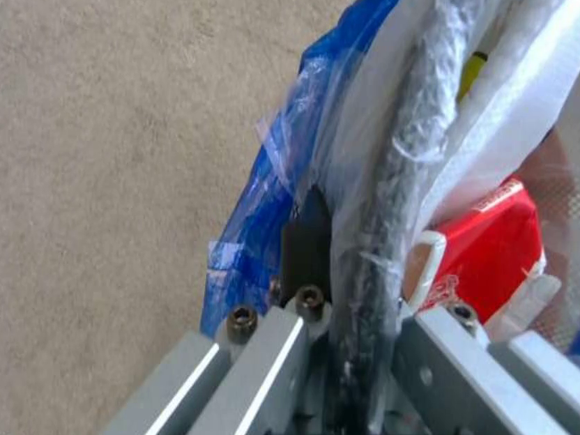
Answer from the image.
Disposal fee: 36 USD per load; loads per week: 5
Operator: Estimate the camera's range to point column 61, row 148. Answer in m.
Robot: Point column 61, row 148 sits 0.372 metres from the camera.
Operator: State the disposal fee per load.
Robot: 36 USD
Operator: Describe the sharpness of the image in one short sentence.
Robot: The image is somewhat soft, with little fine detail.
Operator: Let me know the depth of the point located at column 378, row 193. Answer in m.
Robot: The camera sees the point located at column 378, row 193 at a depth of 0.081 metres.
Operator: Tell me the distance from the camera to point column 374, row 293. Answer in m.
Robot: The estimated depth of point column 374, row 293 from the camera is 0.083 metres.
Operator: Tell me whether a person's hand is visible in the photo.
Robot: No, there is no hand visible in the photo.
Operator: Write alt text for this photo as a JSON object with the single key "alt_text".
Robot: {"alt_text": "A metal gripper over a pile of clear, white and blue plastic packaging, with a red packet to the right and a plain beige surface to the left."}
